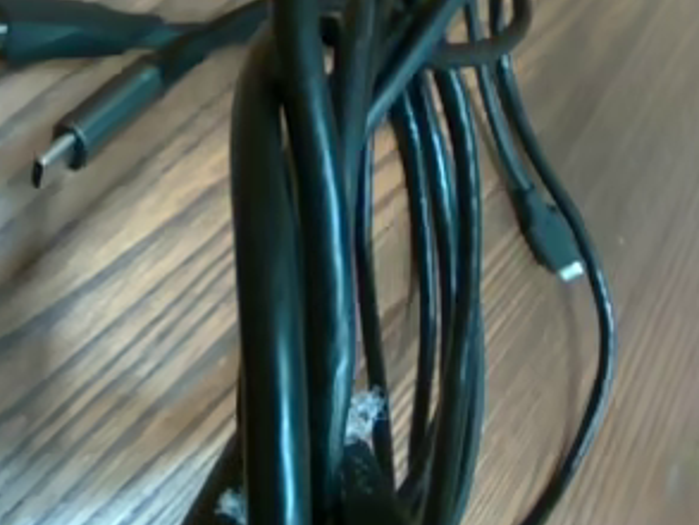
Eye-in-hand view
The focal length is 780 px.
> If I'm looking through this camera, how far away is the point at 132,468, in inches?
Roughly 6.4 inches.
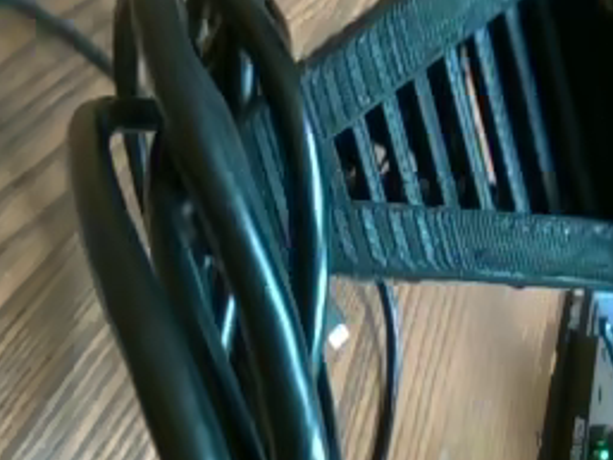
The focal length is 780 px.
> If I'm looking through this camera, how far away is the point at 273,342, in inches?
Roughly 2.9 inches.
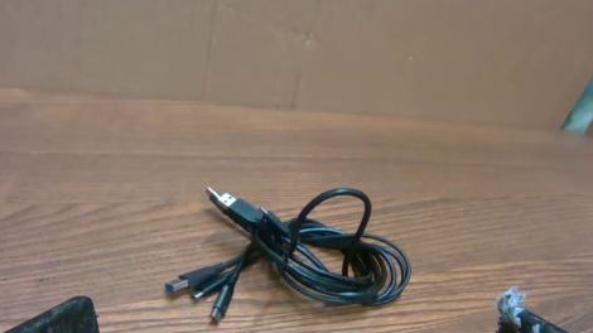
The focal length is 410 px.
> If I'm looking through this camera, how far away is the silver-tipped plug @ 223,199, in inches?
Roughly 13.4 inches.
